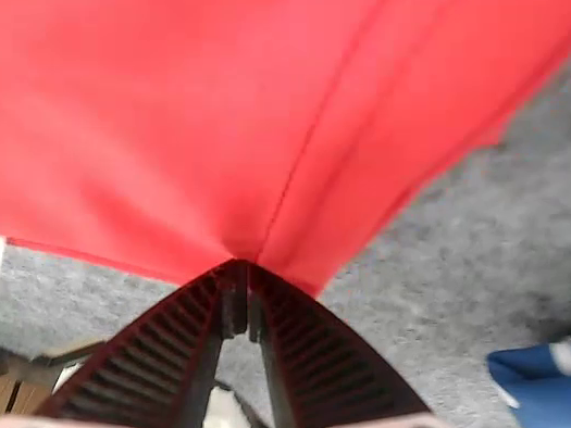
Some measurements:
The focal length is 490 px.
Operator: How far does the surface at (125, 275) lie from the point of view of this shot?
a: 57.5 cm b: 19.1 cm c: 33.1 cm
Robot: b: 19.1 cm
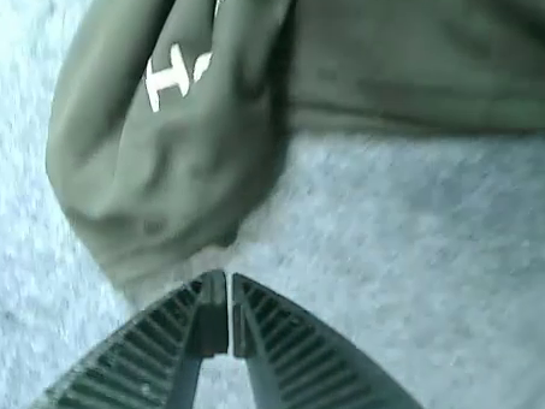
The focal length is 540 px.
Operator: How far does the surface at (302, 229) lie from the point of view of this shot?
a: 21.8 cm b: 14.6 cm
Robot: a: 21.8 cm
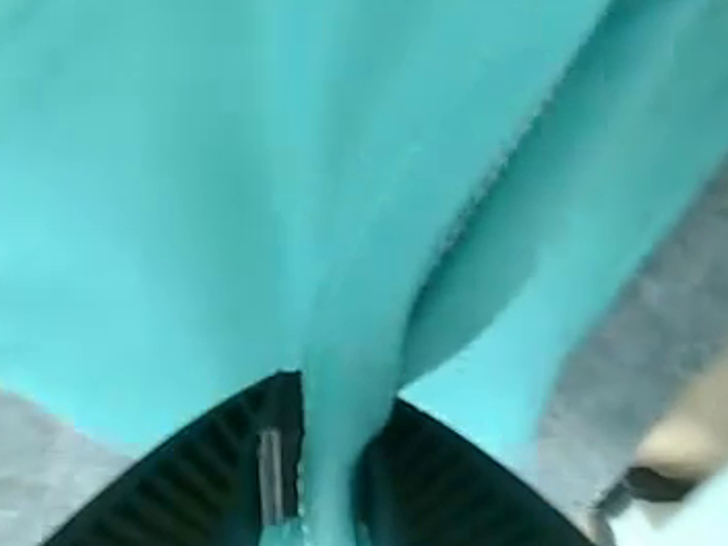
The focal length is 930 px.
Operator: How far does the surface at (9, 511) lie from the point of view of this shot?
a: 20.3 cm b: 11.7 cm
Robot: a: 20.3 cm
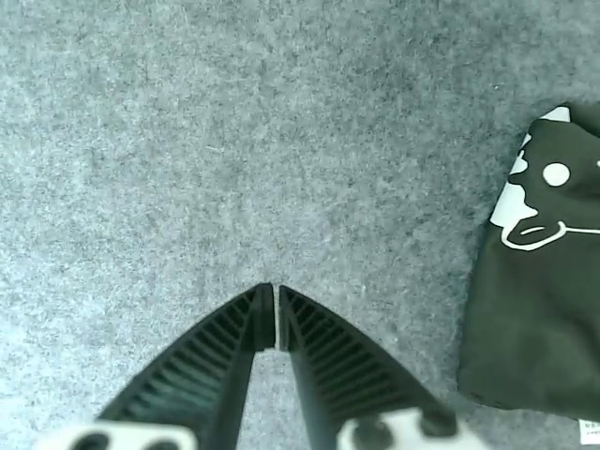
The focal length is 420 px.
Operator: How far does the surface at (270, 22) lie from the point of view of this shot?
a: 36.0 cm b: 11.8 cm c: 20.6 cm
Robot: c: 20.6 cm
